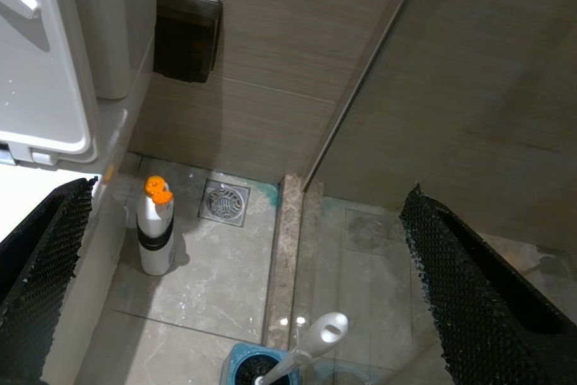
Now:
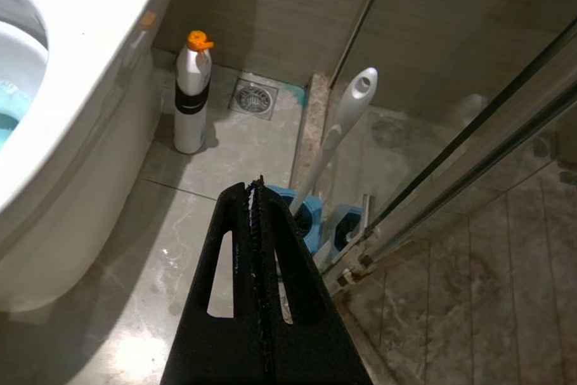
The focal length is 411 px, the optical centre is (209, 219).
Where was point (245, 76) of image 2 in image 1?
[214, 176]
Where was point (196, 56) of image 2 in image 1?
[155, 206]
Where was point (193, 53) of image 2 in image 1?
[151, 203]
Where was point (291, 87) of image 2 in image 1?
[264, 186]
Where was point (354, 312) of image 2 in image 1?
out of view
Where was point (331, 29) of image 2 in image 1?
[300, 139]
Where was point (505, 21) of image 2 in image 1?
[479, 140]
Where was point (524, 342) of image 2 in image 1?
out of view
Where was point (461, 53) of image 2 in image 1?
[437, 163]
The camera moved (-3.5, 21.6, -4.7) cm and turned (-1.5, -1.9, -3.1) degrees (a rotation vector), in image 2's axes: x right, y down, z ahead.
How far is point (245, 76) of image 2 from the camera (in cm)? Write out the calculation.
In image 1: (214, 176)
Lens distortion: small
With the camera's turn undone = (214, 176) rotated by (1.5, 1.9, 3.1) degrees = (230, 166)
Disparity in y = 166 - 76 = 90 px
Pixels from centre = 166 - 219 = -53 px
Depth = (focal length × move down - pixels from centre × move ahead) / disparity = (411 × 21.6 - (-53) × (-4.7)) / 90 = (8877.6 - 249.1) / 90 = 8628.5 / 90 = 95.9 cm
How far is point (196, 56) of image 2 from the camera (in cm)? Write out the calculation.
In image 1: (155, 206)
Lens distortion: small
With the camera's turn undone = (155, 206) rotated by (1.5, 1.9, 3.1) degrees = (170, 193)
Disparity in y = 193 - 56 = 137 px
Pixels from centre = 193 - 219 = -26 px
Depth = (focal length × move down - pixels from centre × move ahead) / disparity = (411 × 21.6 - (-26) × (-4.7)) / 137 = (8877.6 - 122.2) / 137 = 8755.4 / 137 = 63.9 cm
